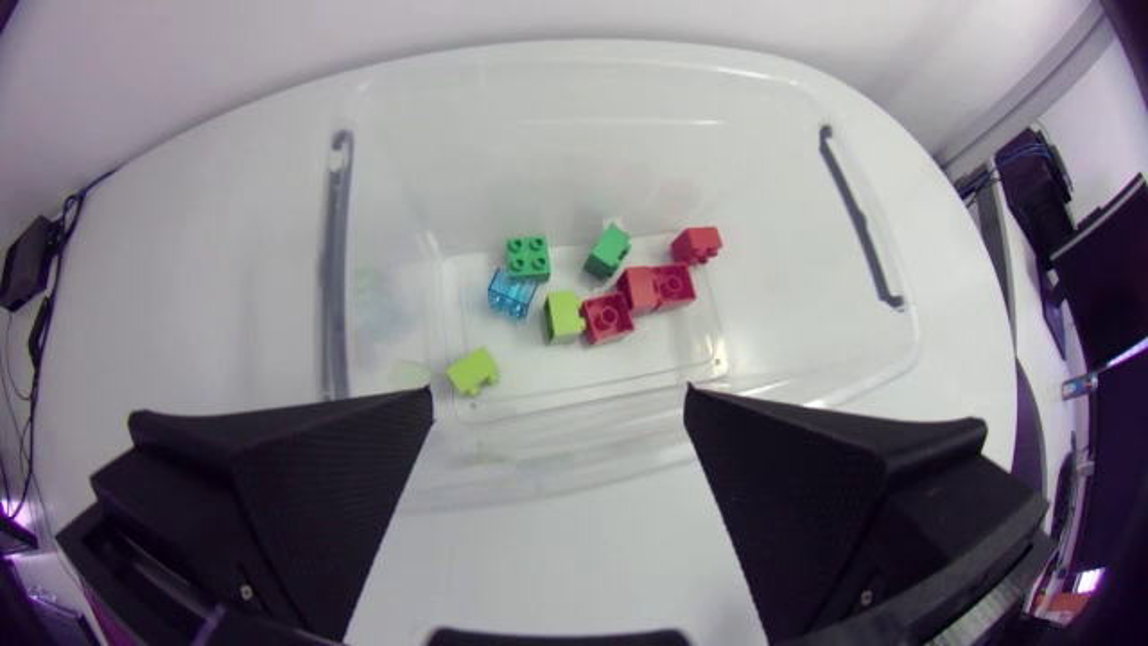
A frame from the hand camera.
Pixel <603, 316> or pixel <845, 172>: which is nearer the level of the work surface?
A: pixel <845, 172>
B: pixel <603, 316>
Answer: B
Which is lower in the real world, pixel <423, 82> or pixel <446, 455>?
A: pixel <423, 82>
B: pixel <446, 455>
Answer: B
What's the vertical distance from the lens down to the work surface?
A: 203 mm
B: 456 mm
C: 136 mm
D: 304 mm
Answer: D
